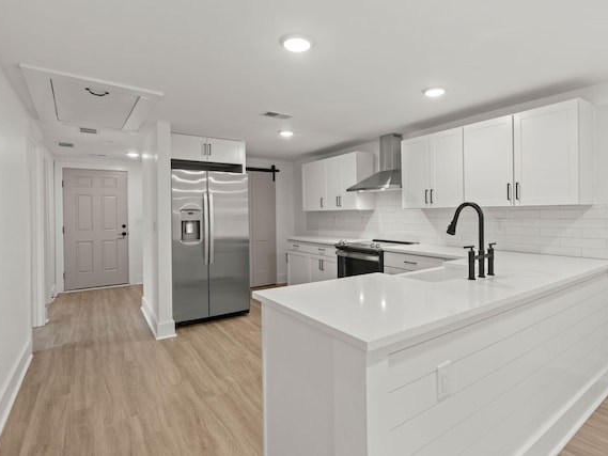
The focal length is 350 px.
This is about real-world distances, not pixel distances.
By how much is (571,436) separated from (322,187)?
407 cm

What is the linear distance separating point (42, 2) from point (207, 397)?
2.53 m

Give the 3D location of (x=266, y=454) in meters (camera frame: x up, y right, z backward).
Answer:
(-1.06, -0.17, -1.65)

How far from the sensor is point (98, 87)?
2638mm

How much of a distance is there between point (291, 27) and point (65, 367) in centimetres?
329

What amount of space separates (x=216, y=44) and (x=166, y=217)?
2.30m

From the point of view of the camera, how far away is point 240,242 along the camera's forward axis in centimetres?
459

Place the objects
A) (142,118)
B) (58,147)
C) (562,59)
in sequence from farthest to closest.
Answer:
1. (58,147)
2. (142,118)
3. (562,59)

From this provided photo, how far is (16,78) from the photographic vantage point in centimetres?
257

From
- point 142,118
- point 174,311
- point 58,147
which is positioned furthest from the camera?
point 58,147

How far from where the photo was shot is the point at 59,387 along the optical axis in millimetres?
2775

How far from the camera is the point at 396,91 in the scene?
2.89m

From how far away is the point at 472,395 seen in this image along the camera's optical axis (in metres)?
1.44

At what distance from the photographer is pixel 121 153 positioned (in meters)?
5.61

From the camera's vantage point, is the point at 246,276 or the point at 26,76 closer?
the point at 26,76

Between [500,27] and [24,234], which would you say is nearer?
[500,27]

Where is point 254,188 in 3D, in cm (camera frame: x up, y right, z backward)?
(69, -85, -616)

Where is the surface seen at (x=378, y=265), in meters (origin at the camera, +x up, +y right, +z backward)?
(-0.42, 0.83, -3.91)

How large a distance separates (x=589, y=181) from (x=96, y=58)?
11.8 ft

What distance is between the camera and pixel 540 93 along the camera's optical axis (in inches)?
114

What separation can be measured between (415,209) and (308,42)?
9.10 feet

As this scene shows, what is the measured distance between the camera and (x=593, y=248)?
277cm
